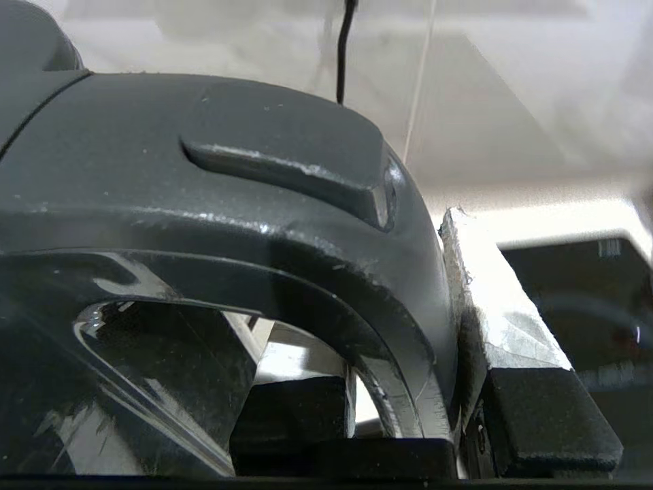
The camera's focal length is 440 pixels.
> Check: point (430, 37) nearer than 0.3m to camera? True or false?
False
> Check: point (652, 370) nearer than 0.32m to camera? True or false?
False
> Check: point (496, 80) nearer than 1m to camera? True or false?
True
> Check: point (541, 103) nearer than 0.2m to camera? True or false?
False
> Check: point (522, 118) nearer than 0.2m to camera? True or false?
False
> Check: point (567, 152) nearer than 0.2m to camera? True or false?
False
